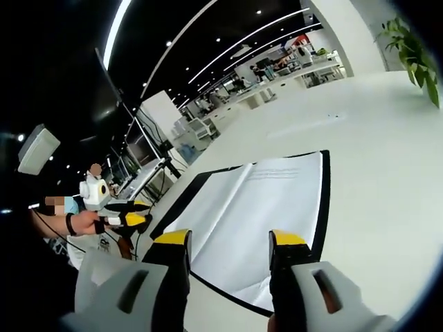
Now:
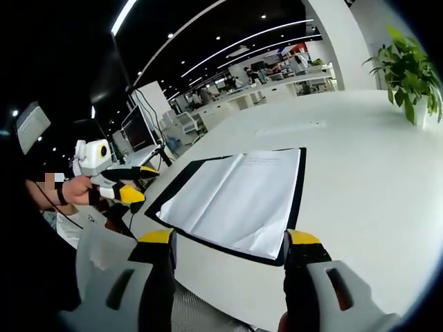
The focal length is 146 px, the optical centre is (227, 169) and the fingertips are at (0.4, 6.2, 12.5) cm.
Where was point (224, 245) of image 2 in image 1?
[228, 291]
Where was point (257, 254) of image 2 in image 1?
[264, 307]
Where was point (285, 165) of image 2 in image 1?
[305, 175]
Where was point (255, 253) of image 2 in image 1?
[262, 306]
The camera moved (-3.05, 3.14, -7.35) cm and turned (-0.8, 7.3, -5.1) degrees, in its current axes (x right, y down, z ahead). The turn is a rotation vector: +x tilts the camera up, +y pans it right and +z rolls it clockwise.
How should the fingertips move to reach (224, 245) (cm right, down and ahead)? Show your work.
In image 1: (228, 291)
Lens distortion: too large to triangulate
Estimated depth ≈ 22.8 cm
Right of the camera ≈ -0.5 cm
Down from the camera ≈ 13.3 cm
Offset = (right, down, depth) − fingertips = (-0.5, 13.3, 22.8) − (0.4, 6.2, 12.5) = (-0.9, 7.1, 10.3) cm
Between the fingers? no
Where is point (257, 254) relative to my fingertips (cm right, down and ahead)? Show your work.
In image 1: (264, 307)
Lens distortion: too large to triangulate
Estimated depth ≈ 19.2 cm
Right of the camera ≈ 4.5 cm
Down from the camera ≈ 12.9 cm
Offset = (right, down, depth) − fingertips = (4.5, 12.9, 19.2) − (0.4, 6.2, 12.5) = (4.1, 6.7, 6.7) cm
Between the fingers? no
